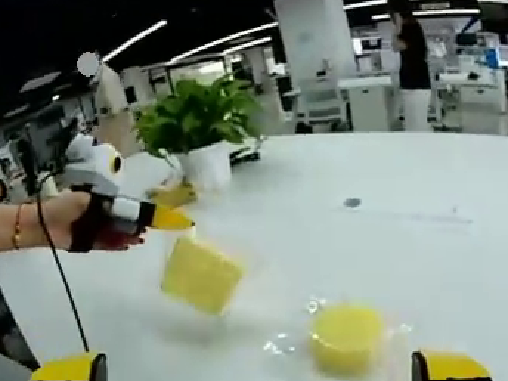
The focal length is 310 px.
Operator: If the image is given a quarter turn clockwise, would the square block at (203, 273) end up below or above the wrapped round block at (346, 337)?
Robot: above
Operator: If I poke the wrapped round block at (346, 337) on its right side, will it slide toward the centre of the photo?
Robot: yes
